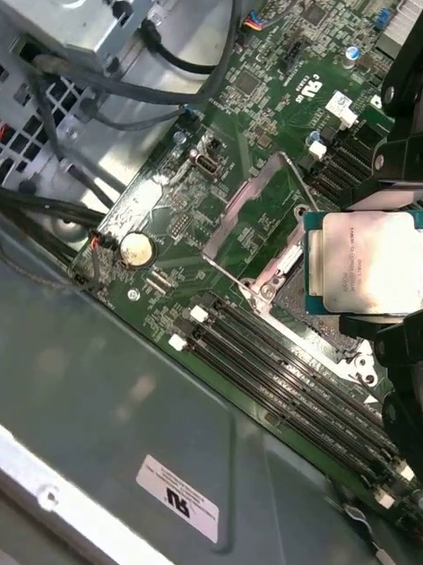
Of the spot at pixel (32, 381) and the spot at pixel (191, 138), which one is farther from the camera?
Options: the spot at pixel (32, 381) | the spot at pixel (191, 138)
the spot at pixel (191, 138)
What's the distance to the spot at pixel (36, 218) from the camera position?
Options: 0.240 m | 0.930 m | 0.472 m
0.240 m
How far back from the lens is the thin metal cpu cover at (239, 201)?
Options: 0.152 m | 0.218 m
0.218 m
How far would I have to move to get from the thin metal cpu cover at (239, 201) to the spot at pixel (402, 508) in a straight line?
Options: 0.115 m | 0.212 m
0.212 m
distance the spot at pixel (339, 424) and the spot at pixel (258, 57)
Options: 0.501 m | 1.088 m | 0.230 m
0.230 m
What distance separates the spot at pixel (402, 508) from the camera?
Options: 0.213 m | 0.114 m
0.213 m
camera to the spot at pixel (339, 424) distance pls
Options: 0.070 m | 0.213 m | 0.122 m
0.213 m
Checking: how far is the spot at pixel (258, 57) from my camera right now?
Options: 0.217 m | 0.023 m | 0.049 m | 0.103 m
0.217 m
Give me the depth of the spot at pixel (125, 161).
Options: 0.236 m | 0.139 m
0.236 m
